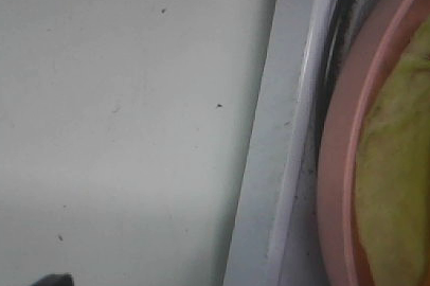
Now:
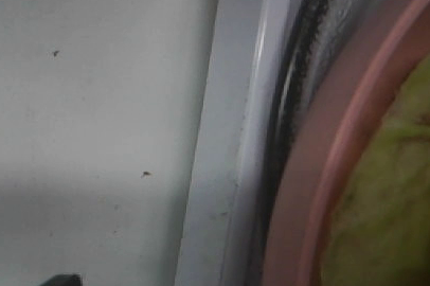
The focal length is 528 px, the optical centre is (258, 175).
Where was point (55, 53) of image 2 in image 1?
[163, 11]
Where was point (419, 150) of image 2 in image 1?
[426, 77]
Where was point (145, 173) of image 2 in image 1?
[219, 105]
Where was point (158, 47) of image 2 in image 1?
[232, 11]
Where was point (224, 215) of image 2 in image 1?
[287, 124]
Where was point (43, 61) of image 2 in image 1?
[155, 17]
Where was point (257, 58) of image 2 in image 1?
[315, 13]
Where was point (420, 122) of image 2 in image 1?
[427, 58]
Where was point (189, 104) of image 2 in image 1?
[251, 56]
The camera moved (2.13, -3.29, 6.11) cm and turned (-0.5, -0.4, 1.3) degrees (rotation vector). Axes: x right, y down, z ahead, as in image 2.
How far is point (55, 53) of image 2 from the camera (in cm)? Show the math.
Match in image 1: (163, 11)
Lens distortion: small
Corrected for the turn = (163, 11) rotated by (0.5, 0.4, -1.3) degrees = (163, 8)
Parallax in x = 163 − 55 = 108 px
Pixels from centre = 163 − 258 = -95 px
Depth = (focal length × move right − pixels from centre × move ahead) ÷ parallax = (528 × 2.13 − (-95) × 6.11) ÷ 108 = (1124.64 − (-580.45)) ÷ 108 = 1705.09 ÷ 108 = 15.8 cm
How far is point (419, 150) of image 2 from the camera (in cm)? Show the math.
Match in image 1: (426, 77)
Lens distortion: small
Corrected for the turn = (426, 77) rotated by (0.5, 0.4, -1.3) degrees = (428, 68)
Parallax in y = 68 − 150 = -82 px
Pixels from centre = 68 − 175 = -107 px
Depth = (focal length × move down − pixels from centre × move ahead) ÷ parallax = (528 × (-3.29) − (-107) × 6.11) ÷ (-82) = (-1737.12 − (-653.77)) ÷ (-82) = -1083.35 ÷ (-82) = 13.2 cm
